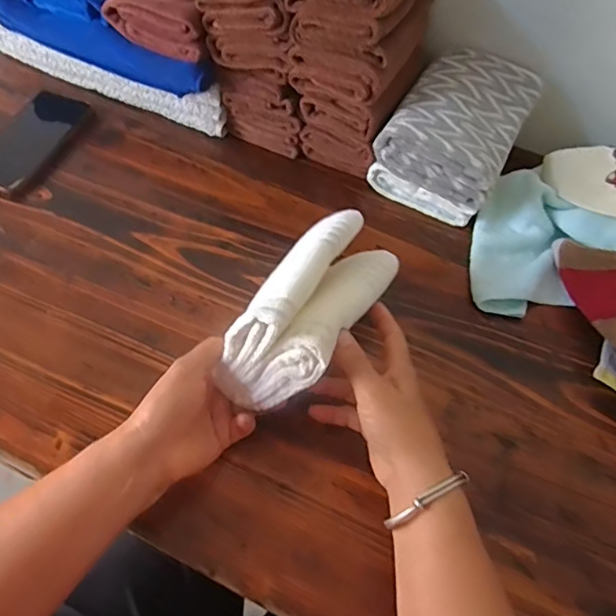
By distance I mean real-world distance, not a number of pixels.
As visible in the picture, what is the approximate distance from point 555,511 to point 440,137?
1.167 ft

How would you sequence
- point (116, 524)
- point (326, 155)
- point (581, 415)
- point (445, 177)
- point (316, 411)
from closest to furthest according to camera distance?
point (116, 524) → point (316, 411) → point (581, 415) → point (445, 177) → point (326, 155)

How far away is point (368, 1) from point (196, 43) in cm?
19.8

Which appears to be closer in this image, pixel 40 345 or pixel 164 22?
pixel 40 345

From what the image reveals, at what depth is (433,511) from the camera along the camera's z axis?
347mm

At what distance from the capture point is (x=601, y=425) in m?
0.481

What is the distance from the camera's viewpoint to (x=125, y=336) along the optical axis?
0.498 m

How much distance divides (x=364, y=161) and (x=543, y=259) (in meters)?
0.223

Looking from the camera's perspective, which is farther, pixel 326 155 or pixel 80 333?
pixel 326 155

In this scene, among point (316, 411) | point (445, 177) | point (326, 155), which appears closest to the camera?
point (316, 411)

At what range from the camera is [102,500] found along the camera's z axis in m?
0.356

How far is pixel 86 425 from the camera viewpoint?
17.67 inches

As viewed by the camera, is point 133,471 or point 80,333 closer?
point 133,471

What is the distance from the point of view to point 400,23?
1.723 ft

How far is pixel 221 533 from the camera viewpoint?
0.412 metres

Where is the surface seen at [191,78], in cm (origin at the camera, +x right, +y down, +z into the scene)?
(-13.4, -26.4, 60.5)

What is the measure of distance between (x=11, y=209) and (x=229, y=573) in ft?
1.454

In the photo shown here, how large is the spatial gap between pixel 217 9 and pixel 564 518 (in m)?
0.579

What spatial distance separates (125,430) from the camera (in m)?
0.372

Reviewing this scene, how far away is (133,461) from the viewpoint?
36.5cm

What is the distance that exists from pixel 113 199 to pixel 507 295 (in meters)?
0.439

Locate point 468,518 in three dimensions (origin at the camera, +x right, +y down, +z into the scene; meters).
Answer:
(0.107, 0.140, 0.349)

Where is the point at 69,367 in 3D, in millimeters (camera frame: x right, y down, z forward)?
(-215, 54, 476)
